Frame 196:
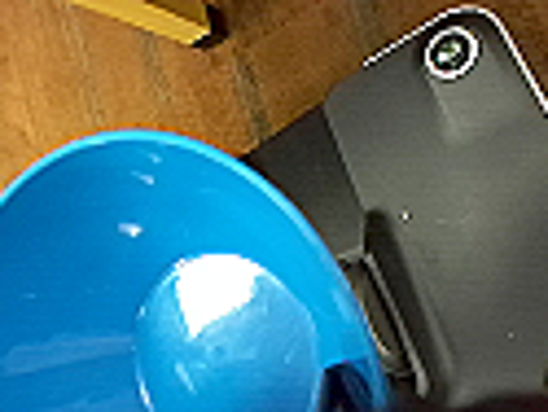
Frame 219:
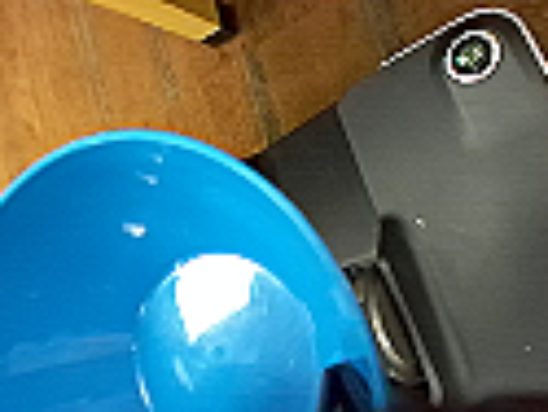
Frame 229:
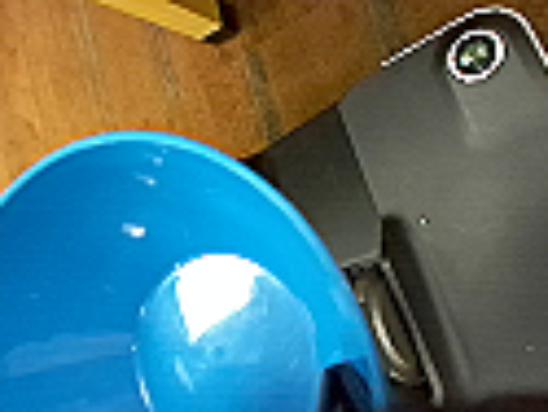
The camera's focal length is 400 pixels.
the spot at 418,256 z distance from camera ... 18.0 inches
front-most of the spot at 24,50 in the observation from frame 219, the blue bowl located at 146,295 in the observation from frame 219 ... the blue bowl located at 146,295 in the observation from frame 219
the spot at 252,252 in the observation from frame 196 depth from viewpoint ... 6.7 inches
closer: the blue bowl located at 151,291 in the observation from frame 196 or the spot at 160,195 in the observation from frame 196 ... the spot at 160,195 in the observation from frame 196
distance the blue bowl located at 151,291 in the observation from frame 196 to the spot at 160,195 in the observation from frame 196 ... 2.2 inches
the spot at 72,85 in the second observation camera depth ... 59.0 inches
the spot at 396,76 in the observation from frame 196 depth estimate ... 18.7 inches
